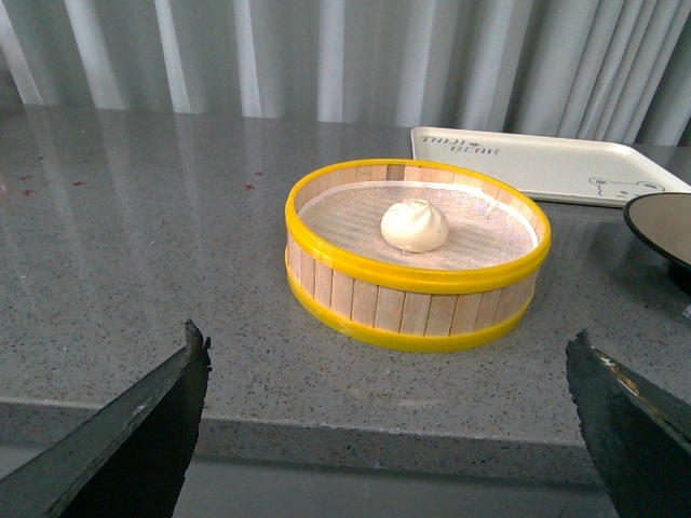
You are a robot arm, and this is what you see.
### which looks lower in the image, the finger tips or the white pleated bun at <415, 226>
the finger tips

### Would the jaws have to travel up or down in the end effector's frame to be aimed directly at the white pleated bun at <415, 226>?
down

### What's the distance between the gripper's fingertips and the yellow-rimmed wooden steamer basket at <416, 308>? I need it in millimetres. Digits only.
183

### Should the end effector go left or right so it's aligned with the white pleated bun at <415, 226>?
right

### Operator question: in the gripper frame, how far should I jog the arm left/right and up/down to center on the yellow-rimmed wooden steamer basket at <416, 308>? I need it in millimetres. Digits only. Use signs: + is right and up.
(37, -95)

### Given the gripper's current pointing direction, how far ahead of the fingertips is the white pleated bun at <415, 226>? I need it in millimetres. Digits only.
243

